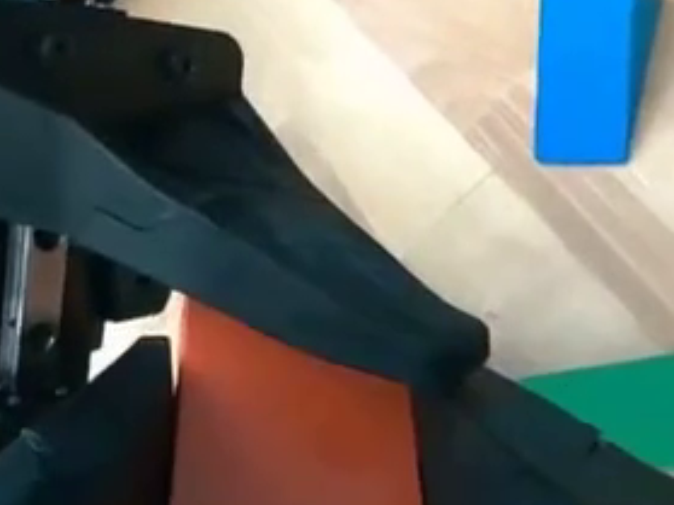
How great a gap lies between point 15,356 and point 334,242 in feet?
0.235

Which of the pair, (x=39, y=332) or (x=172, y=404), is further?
(x=39, y=332)

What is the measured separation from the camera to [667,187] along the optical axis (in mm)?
249

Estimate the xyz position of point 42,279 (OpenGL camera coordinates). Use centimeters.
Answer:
(-5.4, -0.5, -13.6)

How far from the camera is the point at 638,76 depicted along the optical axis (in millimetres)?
260

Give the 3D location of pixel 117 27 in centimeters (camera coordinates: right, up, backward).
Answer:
(-3.4, 3.4, -11.6)

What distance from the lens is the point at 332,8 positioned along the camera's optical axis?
1.190ft

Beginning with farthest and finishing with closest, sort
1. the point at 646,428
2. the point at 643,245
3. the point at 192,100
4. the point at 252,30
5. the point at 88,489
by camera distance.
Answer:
the point at 252,30
the point at 643,245
the point at 646,428
the point at 192,100
the point at 88,489

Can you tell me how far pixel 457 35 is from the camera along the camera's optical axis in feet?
1.031

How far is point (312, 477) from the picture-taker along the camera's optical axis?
90 millimetres

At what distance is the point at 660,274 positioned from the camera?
9.51 inches

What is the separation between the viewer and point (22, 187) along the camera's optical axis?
10.2cm

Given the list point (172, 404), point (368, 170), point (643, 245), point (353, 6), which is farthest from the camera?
point (353, 6)

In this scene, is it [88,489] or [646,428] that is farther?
[646,428]

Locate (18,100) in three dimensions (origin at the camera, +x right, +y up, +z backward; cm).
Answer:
(-4.3, 2.0, -9.9)

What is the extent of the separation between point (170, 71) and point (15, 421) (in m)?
0.069

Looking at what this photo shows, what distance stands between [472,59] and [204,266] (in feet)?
0.771

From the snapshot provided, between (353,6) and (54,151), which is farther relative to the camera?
(353,6)

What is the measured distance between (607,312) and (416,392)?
163 millimetres

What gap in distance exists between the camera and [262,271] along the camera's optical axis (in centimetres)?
9.2

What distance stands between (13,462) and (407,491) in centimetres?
4.6

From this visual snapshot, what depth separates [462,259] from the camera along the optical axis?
281 millimetres

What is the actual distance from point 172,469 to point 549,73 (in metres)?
0.216
